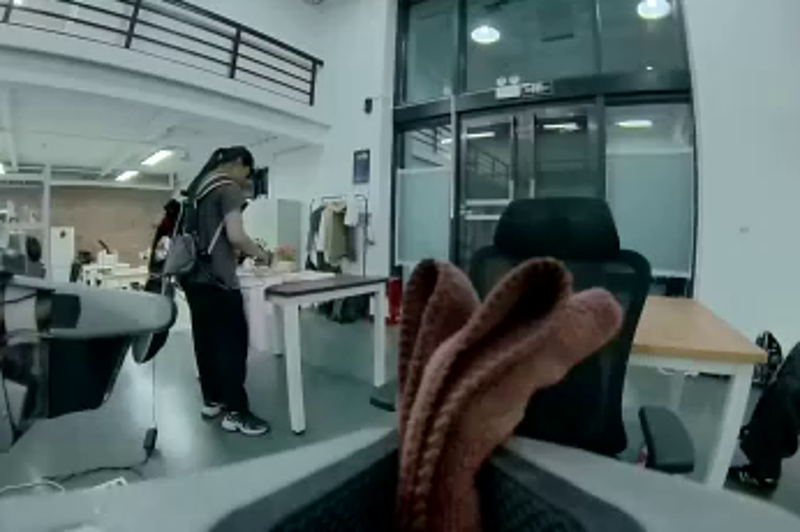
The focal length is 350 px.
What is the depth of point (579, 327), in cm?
9.3
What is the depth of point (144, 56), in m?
2.404
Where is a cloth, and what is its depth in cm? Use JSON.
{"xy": [472, 364], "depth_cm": 8.9}
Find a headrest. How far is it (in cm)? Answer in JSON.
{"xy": [551, 227], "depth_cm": 94.3}
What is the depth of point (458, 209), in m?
3.946
